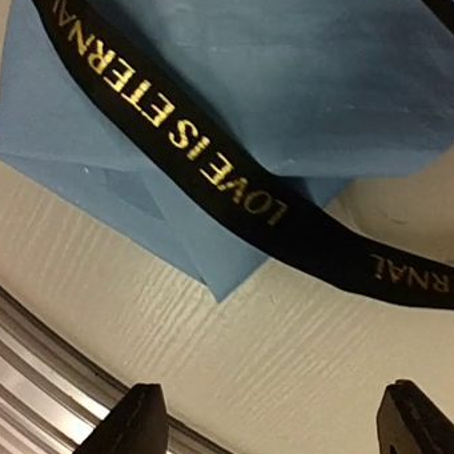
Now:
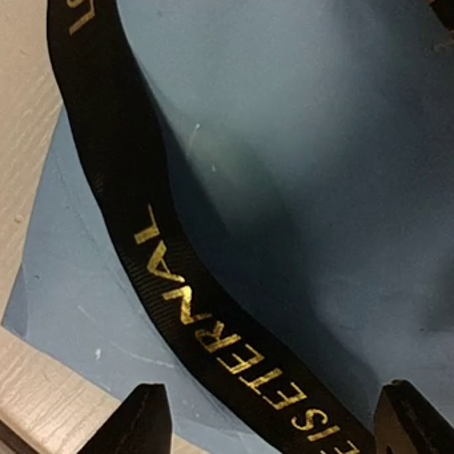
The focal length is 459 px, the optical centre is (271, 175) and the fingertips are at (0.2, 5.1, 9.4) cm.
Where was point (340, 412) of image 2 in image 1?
[207, 123]
